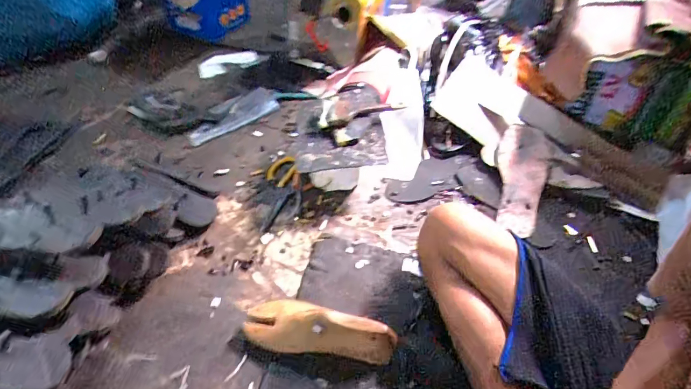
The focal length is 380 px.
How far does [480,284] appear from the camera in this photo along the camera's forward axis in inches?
19.33

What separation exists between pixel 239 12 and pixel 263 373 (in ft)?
3.670

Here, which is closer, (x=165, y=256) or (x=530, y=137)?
(x=165, y=256)

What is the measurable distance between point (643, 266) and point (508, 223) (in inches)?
8.52

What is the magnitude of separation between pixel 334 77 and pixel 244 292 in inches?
24.85

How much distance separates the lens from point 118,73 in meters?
1.019

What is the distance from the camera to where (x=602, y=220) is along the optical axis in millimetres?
701

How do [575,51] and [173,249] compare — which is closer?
[173,249]

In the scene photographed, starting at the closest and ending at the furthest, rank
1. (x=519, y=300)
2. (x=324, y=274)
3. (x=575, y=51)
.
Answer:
(x=519, y=300) < (x=324, y=274) < (x=575, y=51)

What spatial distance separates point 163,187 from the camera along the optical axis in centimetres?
73.0

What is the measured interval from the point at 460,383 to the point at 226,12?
129.4cm

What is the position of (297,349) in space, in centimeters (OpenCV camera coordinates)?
(-7.1, 22.8, 55.4)

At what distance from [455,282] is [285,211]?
38.9cm

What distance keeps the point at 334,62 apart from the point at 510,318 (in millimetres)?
940

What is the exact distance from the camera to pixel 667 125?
758 mm

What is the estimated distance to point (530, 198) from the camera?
737 millimetres

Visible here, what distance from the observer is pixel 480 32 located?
96.8cm

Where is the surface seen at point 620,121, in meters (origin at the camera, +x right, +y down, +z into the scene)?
(0.579, -0.153, 0.792)

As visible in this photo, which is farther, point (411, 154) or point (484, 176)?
point (411, 154)

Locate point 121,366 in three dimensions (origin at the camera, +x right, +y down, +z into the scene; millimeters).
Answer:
(-344, 263, 578)

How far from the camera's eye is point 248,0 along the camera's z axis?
1.196 metres

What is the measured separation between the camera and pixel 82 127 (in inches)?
36.18

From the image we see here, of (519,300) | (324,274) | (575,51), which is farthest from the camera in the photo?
(575,51)
